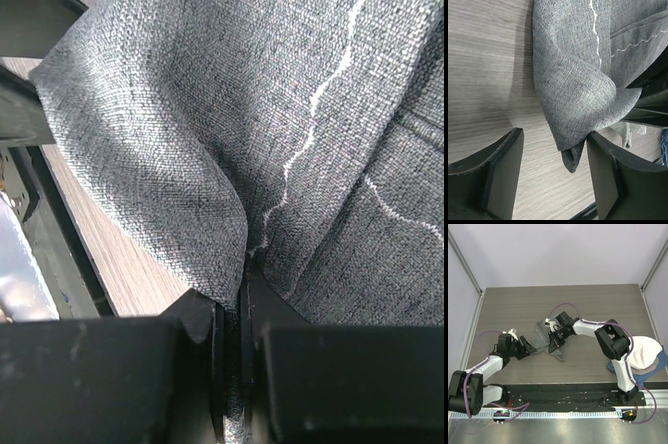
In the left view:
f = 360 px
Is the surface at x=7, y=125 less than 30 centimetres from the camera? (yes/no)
yes
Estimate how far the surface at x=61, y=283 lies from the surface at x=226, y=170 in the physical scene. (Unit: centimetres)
~30.1 centimetres
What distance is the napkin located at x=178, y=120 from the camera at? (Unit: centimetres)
~11.7 centimetres
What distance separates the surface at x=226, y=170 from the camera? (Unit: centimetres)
~13.0 centimetres
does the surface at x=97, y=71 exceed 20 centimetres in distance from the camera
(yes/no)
no
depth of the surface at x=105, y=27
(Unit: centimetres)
~11.7 centimetres
